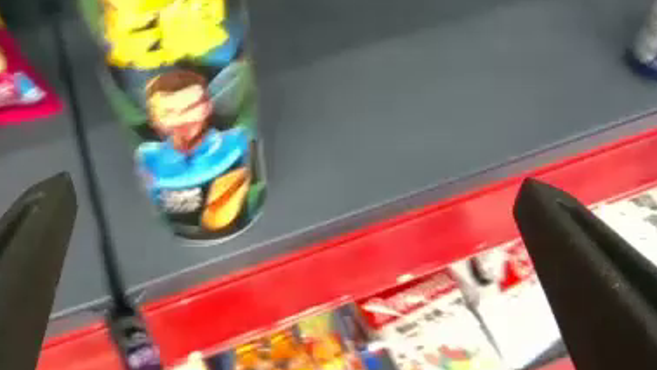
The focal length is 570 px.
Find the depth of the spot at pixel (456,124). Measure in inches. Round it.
Roughly 14 inches.

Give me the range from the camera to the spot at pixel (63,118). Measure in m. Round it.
That's 0.37 meters.

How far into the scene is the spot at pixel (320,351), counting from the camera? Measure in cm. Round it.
The camera is 65 centimeters from the spot at pixel (320,351).

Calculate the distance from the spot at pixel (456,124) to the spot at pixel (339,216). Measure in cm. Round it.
My estimate is 10 centimeters.

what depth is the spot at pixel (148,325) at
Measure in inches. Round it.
Around 11 inches.

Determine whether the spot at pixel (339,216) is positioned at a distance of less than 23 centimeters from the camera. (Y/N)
N

